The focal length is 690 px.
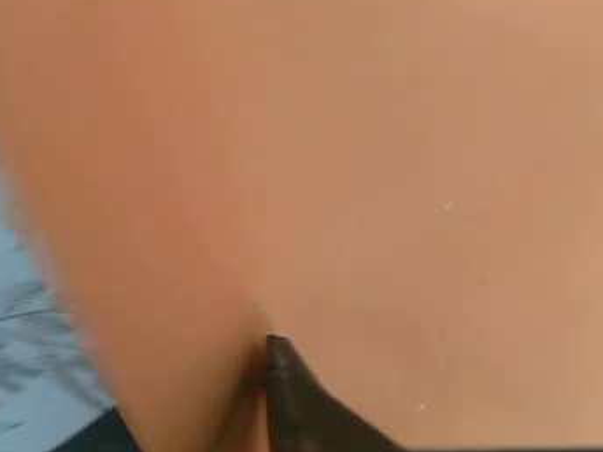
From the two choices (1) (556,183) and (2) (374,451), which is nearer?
(2) (374,451)

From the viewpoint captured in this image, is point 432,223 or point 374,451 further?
point 432,223

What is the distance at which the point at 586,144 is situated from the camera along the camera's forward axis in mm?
205

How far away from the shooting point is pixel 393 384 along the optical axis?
0.590 ft

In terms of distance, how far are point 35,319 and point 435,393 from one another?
4.61 inches

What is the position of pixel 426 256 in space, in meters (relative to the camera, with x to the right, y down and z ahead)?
(0.033, 0.008, 0.188)

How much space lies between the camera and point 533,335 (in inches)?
7.67

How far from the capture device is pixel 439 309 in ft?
0.61

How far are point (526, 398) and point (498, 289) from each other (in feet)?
0.10

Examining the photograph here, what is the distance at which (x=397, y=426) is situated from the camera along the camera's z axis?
0.584ft

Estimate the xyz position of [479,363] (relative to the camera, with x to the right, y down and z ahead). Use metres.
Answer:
(0.048, 0.037, 0.189)

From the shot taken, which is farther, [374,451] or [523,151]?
[523,151]

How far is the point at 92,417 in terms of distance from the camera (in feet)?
0.65

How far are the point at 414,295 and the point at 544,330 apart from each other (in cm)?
4.0

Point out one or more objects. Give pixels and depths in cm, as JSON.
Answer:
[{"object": "paper", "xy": [414, 102], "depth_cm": 19.3}]

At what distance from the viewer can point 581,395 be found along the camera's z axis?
19.7 centimetres

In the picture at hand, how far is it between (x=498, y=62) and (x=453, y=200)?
42mm

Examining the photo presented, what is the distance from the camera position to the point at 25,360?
7.68 inches
